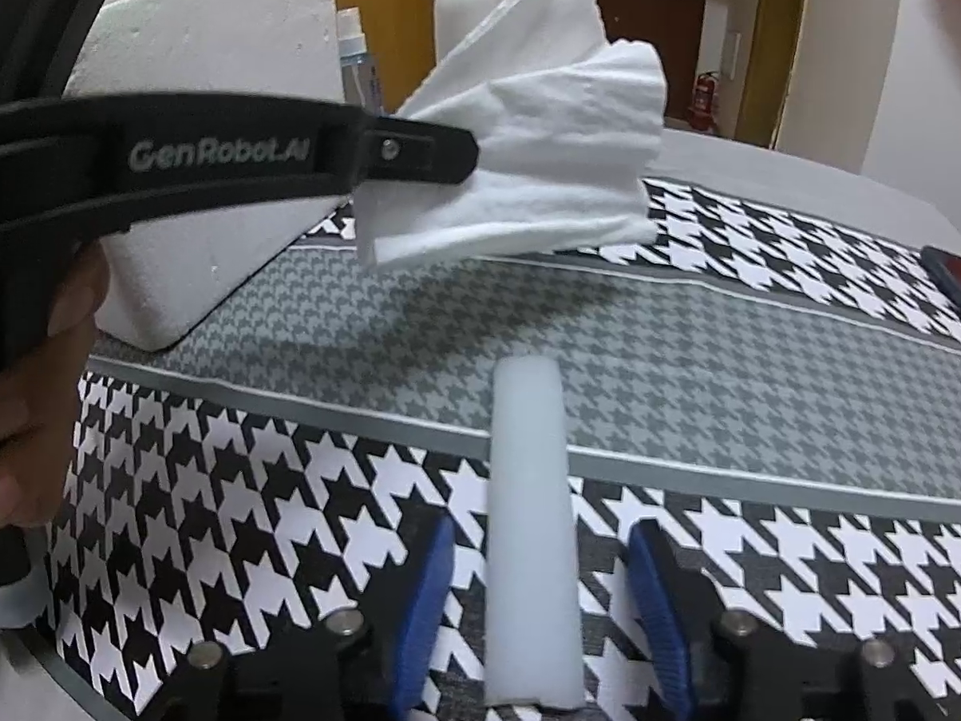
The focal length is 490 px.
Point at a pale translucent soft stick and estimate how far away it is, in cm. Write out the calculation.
Pixel: (531, 557)
Edges: (488, 532), (575, 532)
Size in pixels = 575 - 488 = 87 px
Real size ~ 2.2 cm
Distance = focal length * real size / size in pixels = 490 * 2.2 / 87 = 12.4 cm
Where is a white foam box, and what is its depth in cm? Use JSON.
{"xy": [221, 41], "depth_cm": 13.6}
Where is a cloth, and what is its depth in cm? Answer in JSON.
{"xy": [563, 110], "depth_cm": 14.1}
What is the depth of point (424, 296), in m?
0.204
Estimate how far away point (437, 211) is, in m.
0.139
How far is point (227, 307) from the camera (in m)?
0.202
